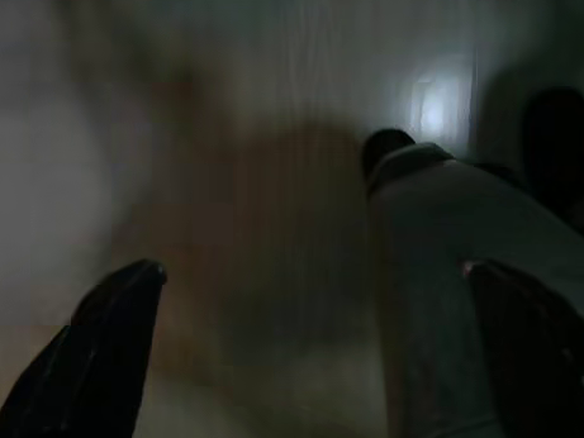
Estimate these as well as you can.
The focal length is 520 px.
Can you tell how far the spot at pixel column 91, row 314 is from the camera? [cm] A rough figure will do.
8 cm.
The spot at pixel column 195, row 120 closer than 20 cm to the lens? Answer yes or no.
No.
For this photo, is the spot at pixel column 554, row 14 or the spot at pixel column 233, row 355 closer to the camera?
The spot at pixel column 554, row 14.
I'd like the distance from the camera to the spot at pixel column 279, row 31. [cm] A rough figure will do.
54 cm.
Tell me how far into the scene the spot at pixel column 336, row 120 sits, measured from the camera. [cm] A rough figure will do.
57 cm.
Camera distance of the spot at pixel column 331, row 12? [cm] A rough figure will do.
54 cm.
